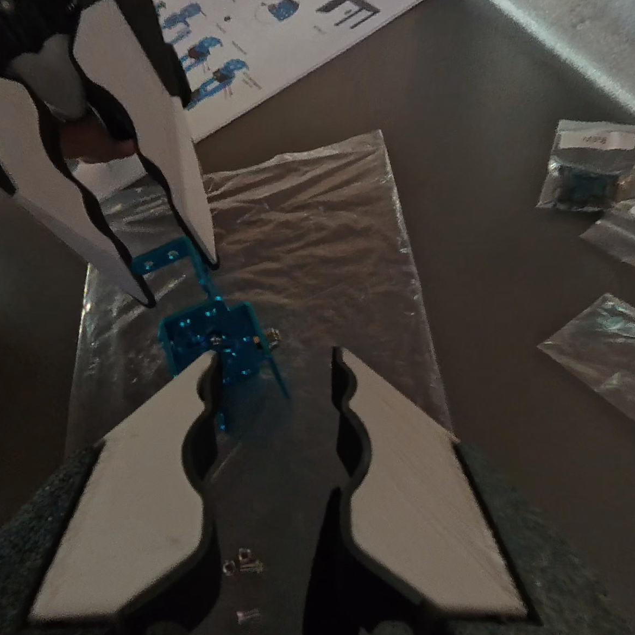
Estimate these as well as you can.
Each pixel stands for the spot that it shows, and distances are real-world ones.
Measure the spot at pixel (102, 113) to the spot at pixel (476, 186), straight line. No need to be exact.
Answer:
Somewhere around 18 centimetres.
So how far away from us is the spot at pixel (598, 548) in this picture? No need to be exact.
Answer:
Approximately 14 centimetres.
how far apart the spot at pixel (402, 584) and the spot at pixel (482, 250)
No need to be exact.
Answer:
That's roughly 18 centimetres.
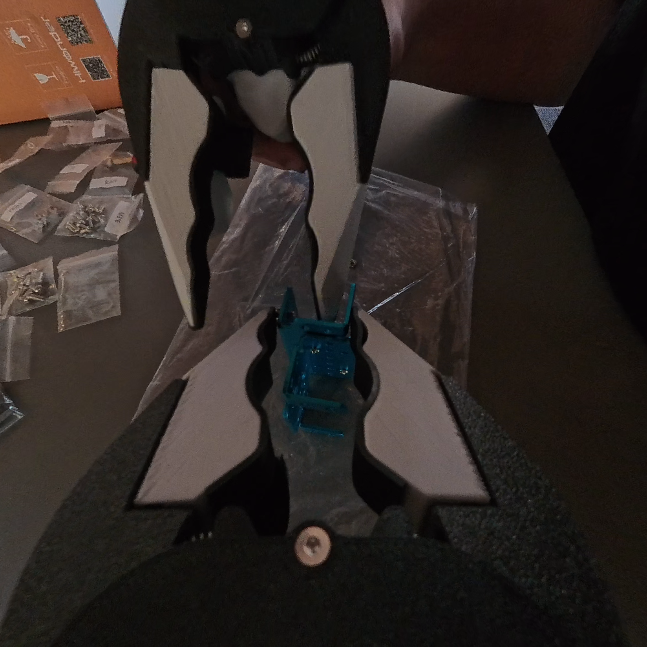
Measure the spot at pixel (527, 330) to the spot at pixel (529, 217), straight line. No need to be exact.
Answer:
Somewhere around 10 centimetres.
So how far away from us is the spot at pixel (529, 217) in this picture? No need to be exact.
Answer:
Approximately 24 centimetres.
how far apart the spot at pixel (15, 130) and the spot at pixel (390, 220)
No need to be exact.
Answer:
That's roughly 35 centimetres.
